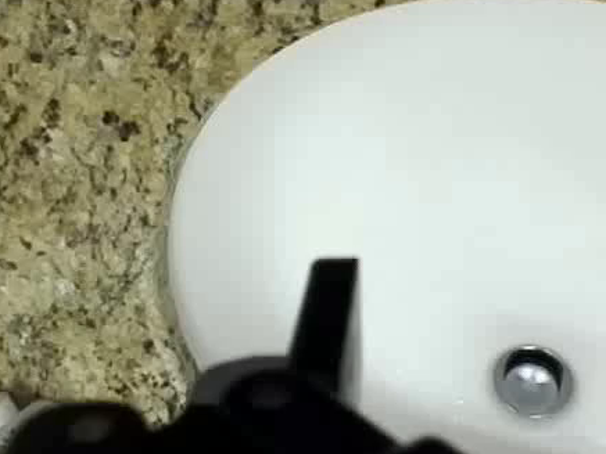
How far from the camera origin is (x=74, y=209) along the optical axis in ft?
1.929

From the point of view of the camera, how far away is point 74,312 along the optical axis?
0.628 meters

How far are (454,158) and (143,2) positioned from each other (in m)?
0.169

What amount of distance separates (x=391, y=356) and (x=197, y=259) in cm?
12.0

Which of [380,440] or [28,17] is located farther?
[28,17]

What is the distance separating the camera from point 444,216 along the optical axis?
50.6 centimetres

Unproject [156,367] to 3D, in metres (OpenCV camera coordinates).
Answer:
(-0.085, 0.083, 0.627)

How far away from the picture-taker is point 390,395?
57.5 centimetres

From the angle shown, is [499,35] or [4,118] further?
[4,118]

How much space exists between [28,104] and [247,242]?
136 mm

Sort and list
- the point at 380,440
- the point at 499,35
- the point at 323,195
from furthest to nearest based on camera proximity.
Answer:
the point at 323,195, the point at 499,35, the point at 380,440

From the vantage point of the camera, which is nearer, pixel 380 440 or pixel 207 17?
pixel 380 440

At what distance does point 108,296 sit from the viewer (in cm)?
61.2

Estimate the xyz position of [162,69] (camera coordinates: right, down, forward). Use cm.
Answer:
(-6.9, -7.9, 52.1)

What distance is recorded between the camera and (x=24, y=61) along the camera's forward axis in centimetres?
55.1

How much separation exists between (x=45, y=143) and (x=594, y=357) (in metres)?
0.314

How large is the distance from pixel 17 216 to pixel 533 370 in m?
0.302

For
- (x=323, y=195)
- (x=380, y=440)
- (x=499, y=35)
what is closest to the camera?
(x=380, y=440)

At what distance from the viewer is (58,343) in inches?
25.43

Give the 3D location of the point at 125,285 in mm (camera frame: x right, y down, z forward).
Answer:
(-99, 33, 602)

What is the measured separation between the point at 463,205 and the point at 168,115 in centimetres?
15.8

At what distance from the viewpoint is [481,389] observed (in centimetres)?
54.9

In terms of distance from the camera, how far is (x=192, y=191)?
55.5 centimetres
